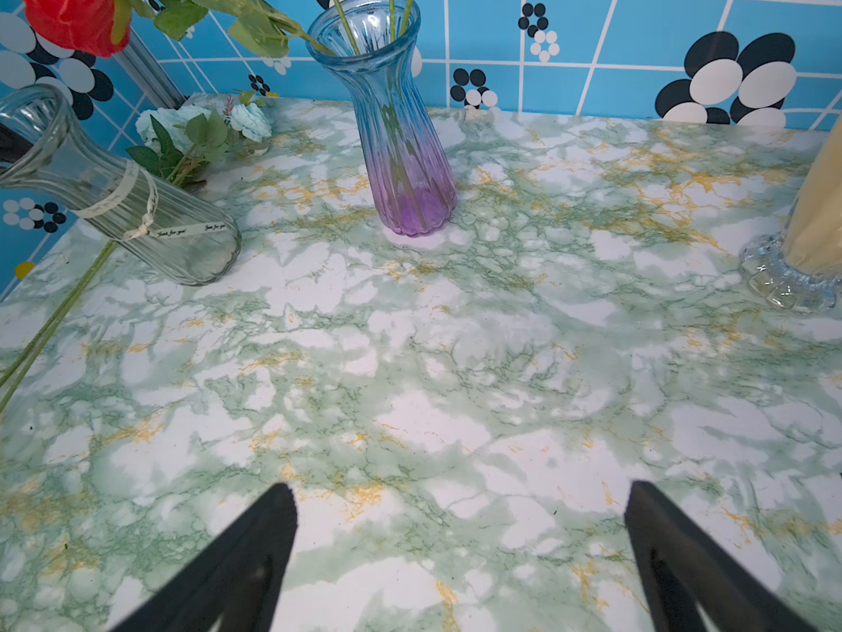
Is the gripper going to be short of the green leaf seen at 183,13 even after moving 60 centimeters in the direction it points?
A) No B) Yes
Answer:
A) No
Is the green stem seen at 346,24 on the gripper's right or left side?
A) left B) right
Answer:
A) left
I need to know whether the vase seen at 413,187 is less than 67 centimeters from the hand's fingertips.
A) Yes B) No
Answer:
A) Yes
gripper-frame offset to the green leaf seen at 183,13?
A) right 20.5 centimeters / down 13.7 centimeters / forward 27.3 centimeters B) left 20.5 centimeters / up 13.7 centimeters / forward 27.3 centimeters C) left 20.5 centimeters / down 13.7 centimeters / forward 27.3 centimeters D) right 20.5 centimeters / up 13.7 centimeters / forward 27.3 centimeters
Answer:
B) left 20.5 centimeters / up 13.7 centimeters / forward 27.3 centimeters
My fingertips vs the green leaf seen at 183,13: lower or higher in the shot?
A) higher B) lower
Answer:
B) lower
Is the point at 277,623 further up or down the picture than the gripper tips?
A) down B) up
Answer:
A) down
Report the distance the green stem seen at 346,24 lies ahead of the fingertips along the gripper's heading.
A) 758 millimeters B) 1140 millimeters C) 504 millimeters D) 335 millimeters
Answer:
D) 335 millimeters
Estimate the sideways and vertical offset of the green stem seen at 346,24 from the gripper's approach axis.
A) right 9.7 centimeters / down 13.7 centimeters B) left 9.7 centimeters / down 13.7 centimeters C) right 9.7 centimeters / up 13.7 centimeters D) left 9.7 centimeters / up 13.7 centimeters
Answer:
D) left 9.7 centimeters / up 13.7 centimeters
